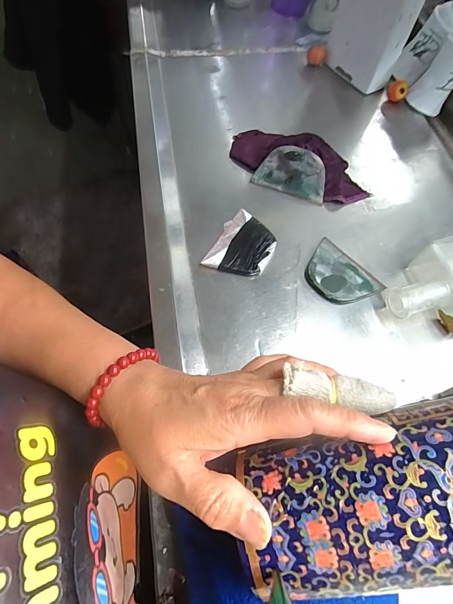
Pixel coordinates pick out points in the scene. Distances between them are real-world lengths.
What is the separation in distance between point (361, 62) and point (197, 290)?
0.45 metres

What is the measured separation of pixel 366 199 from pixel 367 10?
0.27 meters

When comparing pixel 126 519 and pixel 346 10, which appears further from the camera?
pixel 346 10

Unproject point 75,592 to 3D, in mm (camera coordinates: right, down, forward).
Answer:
(-76, 146, 173)

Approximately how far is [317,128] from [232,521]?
0.53m

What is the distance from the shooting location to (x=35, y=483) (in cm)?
17.5

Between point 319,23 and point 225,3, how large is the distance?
17.6 cm

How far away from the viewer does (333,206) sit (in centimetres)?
41.4

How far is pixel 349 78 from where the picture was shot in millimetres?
543

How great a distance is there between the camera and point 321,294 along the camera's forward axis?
355mm

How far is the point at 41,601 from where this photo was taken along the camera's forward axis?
0.519 ft

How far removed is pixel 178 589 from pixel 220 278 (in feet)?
0.83

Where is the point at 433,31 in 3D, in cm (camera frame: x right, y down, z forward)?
(29.7, -38.8, 49.2)

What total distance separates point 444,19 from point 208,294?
0.53m

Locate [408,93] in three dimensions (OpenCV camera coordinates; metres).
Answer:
(0.274, -0.314, 0.516)

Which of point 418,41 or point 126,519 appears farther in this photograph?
point 418,41

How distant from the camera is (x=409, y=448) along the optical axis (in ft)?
0.56

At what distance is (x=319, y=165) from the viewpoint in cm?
41.0

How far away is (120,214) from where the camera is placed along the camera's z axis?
3.581 ft

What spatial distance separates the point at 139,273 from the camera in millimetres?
1177

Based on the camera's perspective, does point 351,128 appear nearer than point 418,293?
No

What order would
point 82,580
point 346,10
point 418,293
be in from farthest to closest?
point 346,10 → point 418,293 → point 82,580

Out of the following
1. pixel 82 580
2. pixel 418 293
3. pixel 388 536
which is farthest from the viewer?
pixel 418 293
